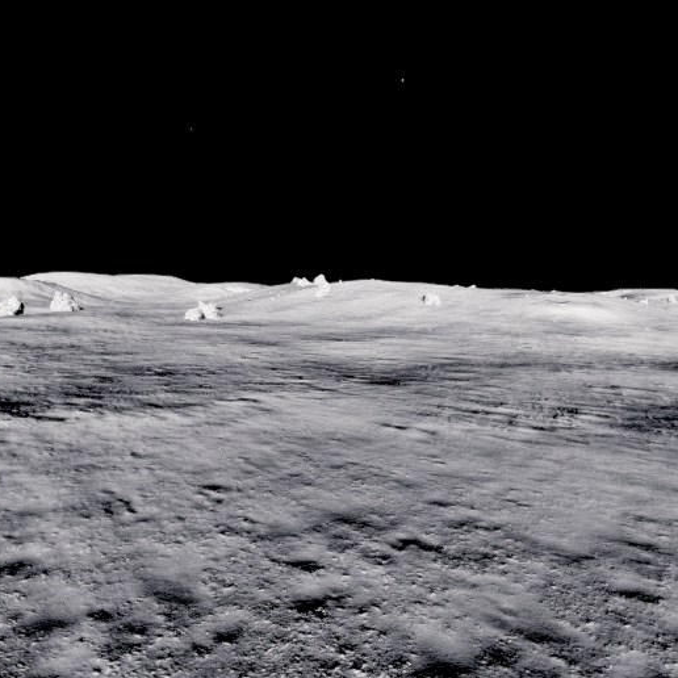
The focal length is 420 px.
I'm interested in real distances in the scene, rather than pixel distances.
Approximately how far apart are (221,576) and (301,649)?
2170 millimetres

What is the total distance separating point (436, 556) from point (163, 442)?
991cm

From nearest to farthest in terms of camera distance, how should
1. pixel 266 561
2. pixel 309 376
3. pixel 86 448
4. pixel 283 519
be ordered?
pixel 266 561 → pixel 283 519 → pixel 86 448 → pixel 309 376

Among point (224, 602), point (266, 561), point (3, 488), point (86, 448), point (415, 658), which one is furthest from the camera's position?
point (86, 448)

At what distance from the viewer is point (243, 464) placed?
12474 mm

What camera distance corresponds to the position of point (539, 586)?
7.52 m

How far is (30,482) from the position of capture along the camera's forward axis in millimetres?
10686

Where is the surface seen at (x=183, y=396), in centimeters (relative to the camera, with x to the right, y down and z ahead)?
(-793, 296, 2096)

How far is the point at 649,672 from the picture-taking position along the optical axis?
19.2ft

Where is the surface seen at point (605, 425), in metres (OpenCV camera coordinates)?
(11.20, 3.70, 18.23)

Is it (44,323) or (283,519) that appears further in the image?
(44,323)

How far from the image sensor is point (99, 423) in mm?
15933

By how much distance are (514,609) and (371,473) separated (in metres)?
5.61

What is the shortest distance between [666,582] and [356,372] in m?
22.5

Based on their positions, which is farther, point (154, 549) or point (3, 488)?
point (3, 488)

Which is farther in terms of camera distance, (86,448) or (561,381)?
(561,381)

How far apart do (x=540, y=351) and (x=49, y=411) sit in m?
43.6

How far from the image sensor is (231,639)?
19.7 feet

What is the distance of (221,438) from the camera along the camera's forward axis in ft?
48.5

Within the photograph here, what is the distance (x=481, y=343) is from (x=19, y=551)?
47443 mm

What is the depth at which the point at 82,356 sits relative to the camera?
33428 millimetres

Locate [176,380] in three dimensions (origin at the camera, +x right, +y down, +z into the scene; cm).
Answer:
(-984, 258, 2496)

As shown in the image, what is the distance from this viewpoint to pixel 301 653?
582 cm
